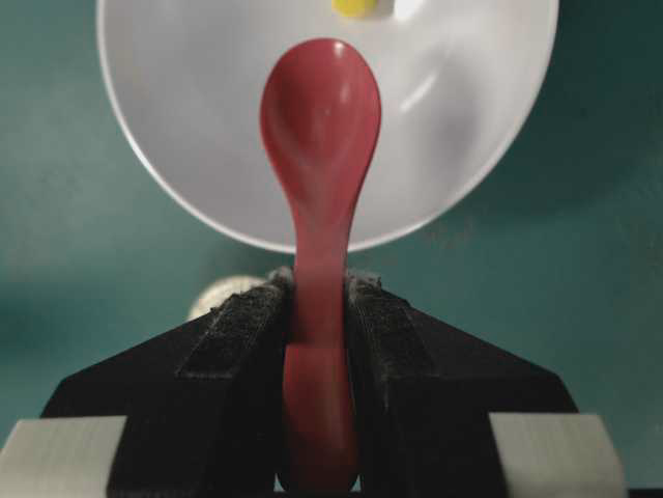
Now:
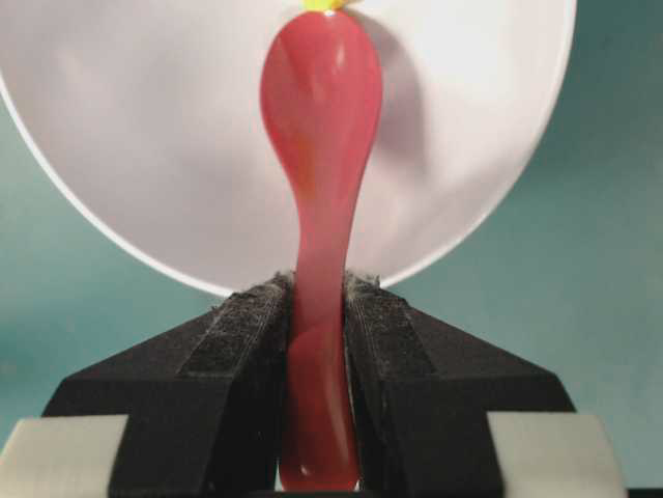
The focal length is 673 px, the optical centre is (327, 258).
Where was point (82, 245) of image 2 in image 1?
[106, 212]
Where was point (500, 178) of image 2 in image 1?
[488, 151]
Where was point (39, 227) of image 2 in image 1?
[72, 190]
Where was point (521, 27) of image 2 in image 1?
[521, 45]
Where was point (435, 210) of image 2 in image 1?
[431, 179]
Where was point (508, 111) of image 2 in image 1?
[501, 106]
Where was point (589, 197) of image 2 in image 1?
[558, 232]
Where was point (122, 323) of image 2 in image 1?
[121, 294]
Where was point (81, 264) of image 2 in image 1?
[99, 230]
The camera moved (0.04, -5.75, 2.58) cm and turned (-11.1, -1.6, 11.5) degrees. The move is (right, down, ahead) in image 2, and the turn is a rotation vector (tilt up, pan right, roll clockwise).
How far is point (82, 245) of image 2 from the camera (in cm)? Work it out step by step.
Match in image 1: (106, 212)
Lens distortion: small
Without the rotation = (106, 212) rotated by (11.1, 1.6, -11.5) degrees = (103, 124)
Parallax in y = 124 − 245 = -121 px
Pixels from centre = 124 − 258 = -134 px
Depth = (focal length × move down − pixels from centre × move ahead) / parallax = (673 × (-5.75) − (-134) × 2.58) / (-121) = (-3869.75 − (-345.72)) / (-121) = -3524.03 / (-121) = 29.1 cm
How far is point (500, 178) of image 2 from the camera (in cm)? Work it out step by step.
Match in image 1: (488, 151)
Lens distortion: small
Without the rotation = (488, 151) rotated by (11.1, 1.6, -11.5) degrees = (478, -24)
Parallax in y = -24 − 178 = -202 px
Pixels from centre = -24 − 258 = -282 px
Depth = (focal length × move down − pixels from centre × move ahead) / parallax = (673 × (-5.75) − (-282) × 2.58) / (-202) = (-3869.75 − (-727.56)) / (-202) = -3142.19 / (-202) = 15.6 cm
